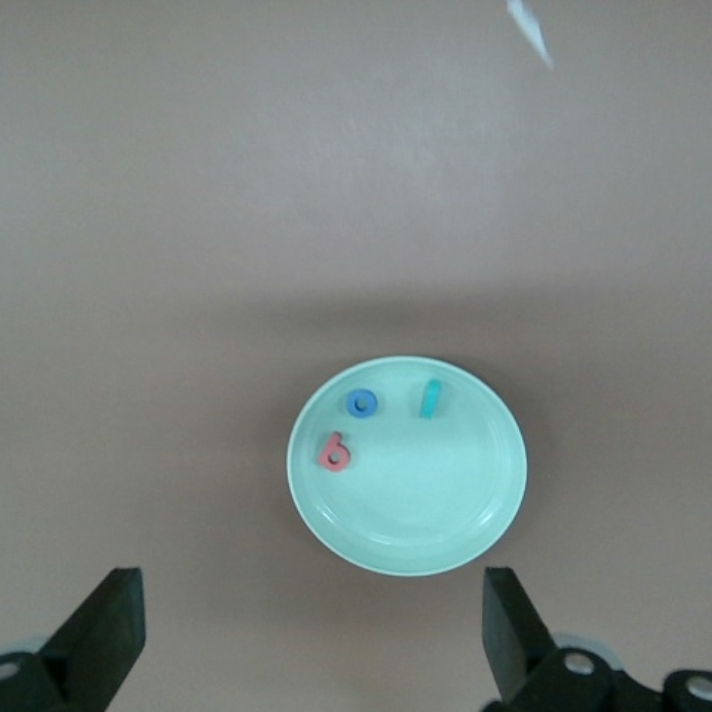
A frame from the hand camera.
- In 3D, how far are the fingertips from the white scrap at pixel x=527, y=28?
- Around 0.411 m, I'd say.
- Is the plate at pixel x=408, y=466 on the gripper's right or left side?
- Right, I think.
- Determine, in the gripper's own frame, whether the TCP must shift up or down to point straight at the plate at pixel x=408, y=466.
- To aim directly at the plate at pixel x=408, y=466, the end effector must shift, in its own frame, down.
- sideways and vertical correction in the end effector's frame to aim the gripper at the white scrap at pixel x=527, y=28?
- The gripper should go 0.136 m to the right and 0.279 m up.
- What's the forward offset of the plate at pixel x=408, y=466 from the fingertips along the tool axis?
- 0.329 m from the fingertips.
